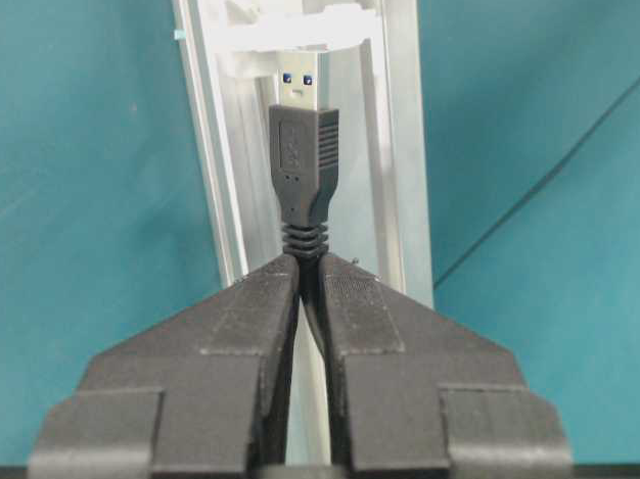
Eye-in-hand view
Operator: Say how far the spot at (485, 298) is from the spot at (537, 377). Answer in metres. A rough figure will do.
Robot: Roughly 0.05m.
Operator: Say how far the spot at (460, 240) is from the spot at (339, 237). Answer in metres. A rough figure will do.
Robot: Roughly 0.07m.
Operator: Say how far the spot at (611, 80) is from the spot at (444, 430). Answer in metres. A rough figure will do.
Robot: Roughly 0.22m.
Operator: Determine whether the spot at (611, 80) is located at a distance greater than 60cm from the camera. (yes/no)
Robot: No.
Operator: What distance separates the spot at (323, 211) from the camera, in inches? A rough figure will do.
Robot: Maybe 6in.
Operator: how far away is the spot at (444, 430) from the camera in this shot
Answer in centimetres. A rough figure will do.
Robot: Close to 7cm.
